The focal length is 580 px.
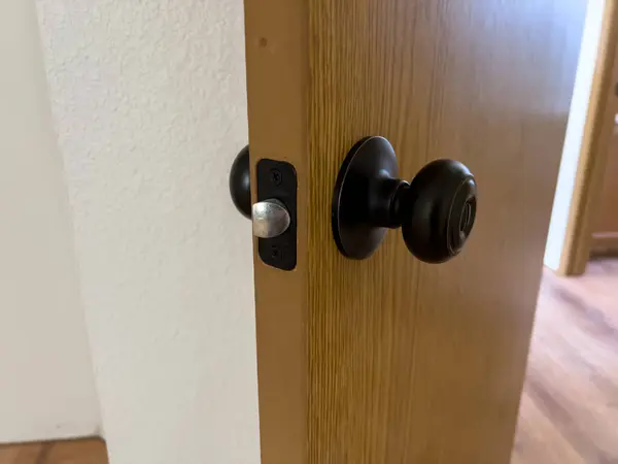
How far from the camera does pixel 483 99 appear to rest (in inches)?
17.9

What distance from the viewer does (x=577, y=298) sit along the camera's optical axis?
2.13 m

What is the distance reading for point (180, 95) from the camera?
629 millimetres

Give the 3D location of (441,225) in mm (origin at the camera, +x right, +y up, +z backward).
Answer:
(76, 4, -329)

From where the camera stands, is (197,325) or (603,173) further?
(603,173)

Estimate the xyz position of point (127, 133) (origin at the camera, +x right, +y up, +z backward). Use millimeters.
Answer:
(-206, 111, -650)

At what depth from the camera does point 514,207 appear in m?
0.59

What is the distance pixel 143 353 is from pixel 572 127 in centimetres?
196

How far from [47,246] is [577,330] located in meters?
1.65

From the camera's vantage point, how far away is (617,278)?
2307mm

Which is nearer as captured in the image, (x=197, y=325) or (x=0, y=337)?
(x=197, y=325)

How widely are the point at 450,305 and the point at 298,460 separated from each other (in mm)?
219

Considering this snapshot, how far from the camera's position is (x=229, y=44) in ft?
1.99

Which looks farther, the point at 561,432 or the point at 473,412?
the point at 561,432

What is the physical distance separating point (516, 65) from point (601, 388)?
142 centimetres

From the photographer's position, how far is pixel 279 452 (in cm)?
34

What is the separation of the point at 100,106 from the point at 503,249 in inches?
18.2

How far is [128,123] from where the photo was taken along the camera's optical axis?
65 cm

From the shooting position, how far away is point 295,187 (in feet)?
0.96

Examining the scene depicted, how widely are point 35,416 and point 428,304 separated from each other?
107cm

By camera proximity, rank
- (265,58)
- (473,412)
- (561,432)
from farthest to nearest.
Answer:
(561,432)
(473,412)
(265,58)

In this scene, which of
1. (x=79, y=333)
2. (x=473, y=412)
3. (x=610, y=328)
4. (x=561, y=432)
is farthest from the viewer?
(x=610, y=328)

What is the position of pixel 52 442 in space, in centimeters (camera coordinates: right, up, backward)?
(-55, -45, -124)
